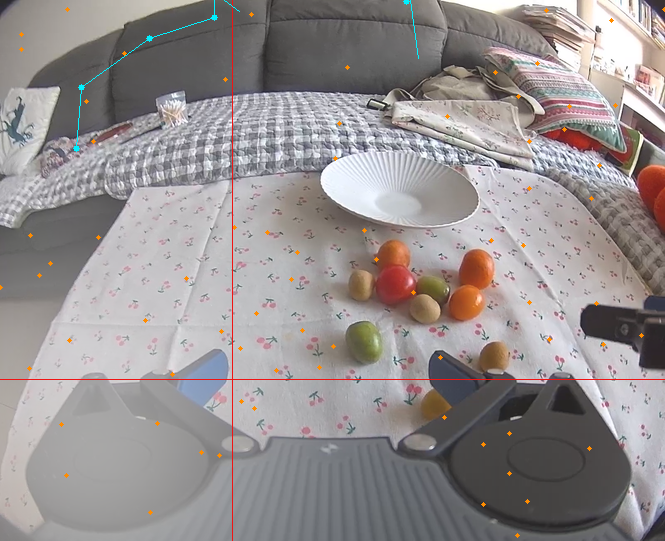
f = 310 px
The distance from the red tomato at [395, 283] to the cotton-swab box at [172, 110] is sixty-four centimetres.
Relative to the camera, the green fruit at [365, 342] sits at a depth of twenty-four centimetres.
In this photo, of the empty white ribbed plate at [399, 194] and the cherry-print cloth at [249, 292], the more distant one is the empty white ribbed plate.
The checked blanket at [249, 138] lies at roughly forty-nine centimetres from the camera.
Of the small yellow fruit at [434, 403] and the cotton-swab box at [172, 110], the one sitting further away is the cotton-swab box.
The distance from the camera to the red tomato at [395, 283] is twenty-eight centimetres.
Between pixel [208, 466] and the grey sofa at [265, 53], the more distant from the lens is the grey sofa at [265, 53].
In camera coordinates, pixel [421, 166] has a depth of forty-five centimetres.
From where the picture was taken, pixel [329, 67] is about seventy-nine centimetres away.
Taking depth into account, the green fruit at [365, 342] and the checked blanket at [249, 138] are forty-two centimetres apart.
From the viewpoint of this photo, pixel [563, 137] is sixty centimetres away.
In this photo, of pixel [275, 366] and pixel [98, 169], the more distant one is pixel [98, 169].
